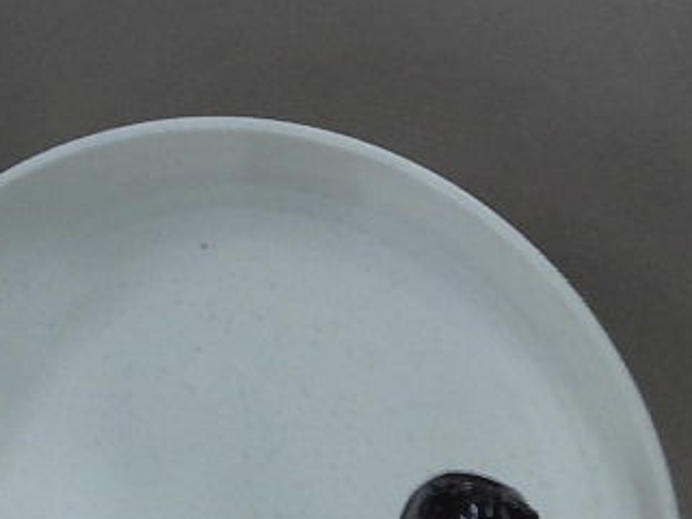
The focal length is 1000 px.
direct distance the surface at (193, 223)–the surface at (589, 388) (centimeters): 9.9
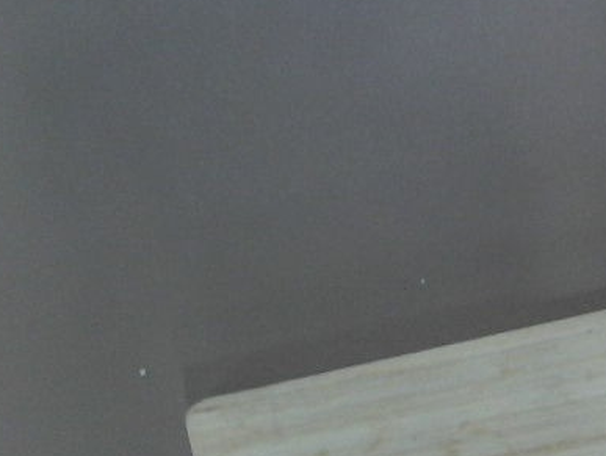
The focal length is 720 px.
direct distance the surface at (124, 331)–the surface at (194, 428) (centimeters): 4.9
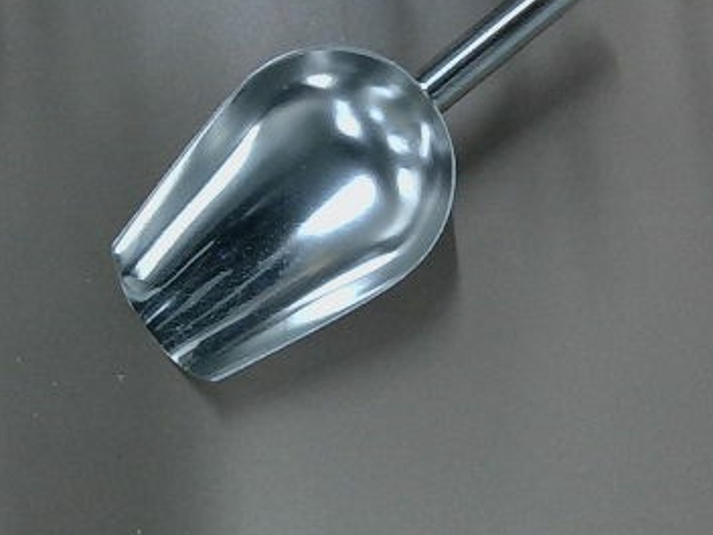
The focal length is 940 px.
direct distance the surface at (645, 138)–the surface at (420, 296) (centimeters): 11.3
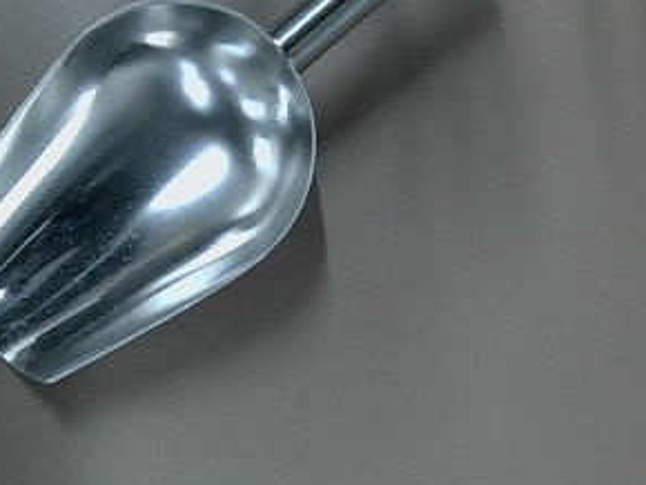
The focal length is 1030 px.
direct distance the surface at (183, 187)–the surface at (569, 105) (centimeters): 14.5
